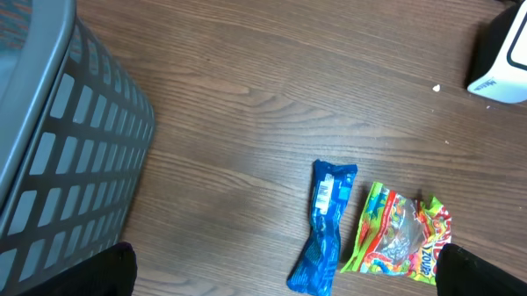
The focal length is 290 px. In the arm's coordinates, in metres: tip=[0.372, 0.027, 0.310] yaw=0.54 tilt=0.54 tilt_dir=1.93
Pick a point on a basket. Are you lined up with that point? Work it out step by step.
Basket: at (61, 149)
Going straight down, the gripper lands at: (258, 197)
Offset right in the image ≈ -0.139 m
Offset up in the image ≈ 0.046 m
Image right, in the arm's axes = (cos(yaw), sin(yaw)) = (cos(0.54), sin(0.54)) = (0.858, 0.514)
Image up, in the arm's axes = (-sin(yaw), cos(yaw)) = (-0.514, 0.858)
Move = offset right · image right + offset up · image up = -0.139 · (0.858, 0.514) + 0.046 · (-0.514, 0.858) = (-0.143, -0.032) m
Target = tip + move = (0.372, 0.027) + (-0.143, -0.032) = (0.229, -0.005) m
Distance to move = √((-0.143)² + (-0.032)²) = 0.147 m
Lined up (within 0.02 m)? 0.147 ≥ 0.02, so no
